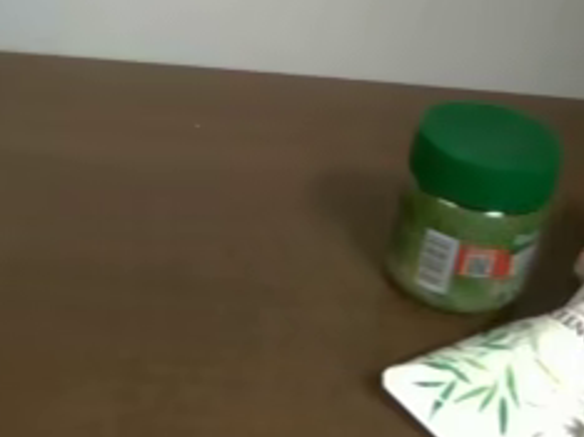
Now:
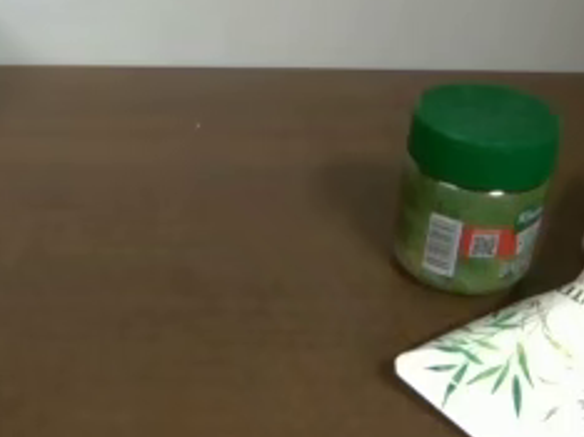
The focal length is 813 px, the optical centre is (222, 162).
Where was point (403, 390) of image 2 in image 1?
[389, 404]
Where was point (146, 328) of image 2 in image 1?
[136, 324]
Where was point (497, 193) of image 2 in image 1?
[495, 214]
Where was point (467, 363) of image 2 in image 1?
[456, 381]
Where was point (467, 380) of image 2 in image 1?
[455, 398]
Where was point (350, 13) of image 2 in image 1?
[358, 24]
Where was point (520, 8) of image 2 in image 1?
[526, 31]
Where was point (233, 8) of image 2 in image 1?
[241, 11]
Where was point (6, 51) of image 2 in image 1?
[11, 37]
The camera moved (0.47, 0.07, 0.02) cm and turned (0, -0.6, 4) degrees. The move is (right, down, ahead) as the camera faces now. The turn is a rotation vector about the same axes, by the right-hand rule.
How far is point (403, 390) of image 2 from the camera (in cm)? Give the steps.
Match in image 1: (389, 404)
Lens distortion: small
Without the rotation = (389, 404) rotated by (0, 0.6, -4) degrees = (414, 392)
Disparity in x = 414 - 403 = 11 px
Pixels from centre = 414 - 222 = 192 px
Depth = (focal length * move right - pixels from centre * move ahead) / disparity = (813 * 0.47 - 192 * 0.02) / 11 = (382.11 - 3.84) / 11 = 378.27 / 11 = 34.4 cm
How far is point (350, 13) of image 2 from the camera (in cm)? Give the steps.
Match in image 1: (358, 24)
Lens distortion: small
Without the rotation = (358, 24) rotated by (0, 0.6, -4) degrees = (357, 14)
Disparity in x = 357 - 350 = 7 px, too small to triangulate
Estimated depth ≈ 61.6 cm
